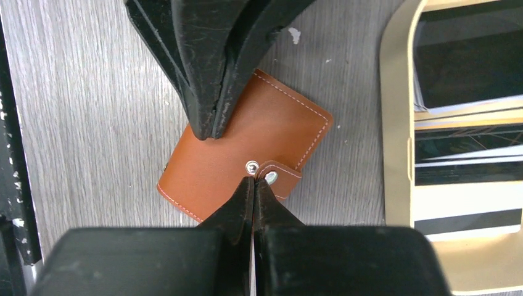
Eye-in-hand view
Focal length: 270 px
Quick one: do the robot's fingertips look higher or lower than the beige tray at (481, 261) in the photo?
higher
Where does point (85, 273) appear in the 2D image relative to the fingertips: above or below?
below
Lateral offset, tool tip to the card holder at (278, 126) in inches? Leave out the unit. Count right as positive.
0.6
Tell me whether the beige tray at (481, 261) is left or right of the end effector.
right
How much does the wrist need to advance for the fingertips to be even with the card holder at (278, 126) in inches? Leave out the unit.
1.2
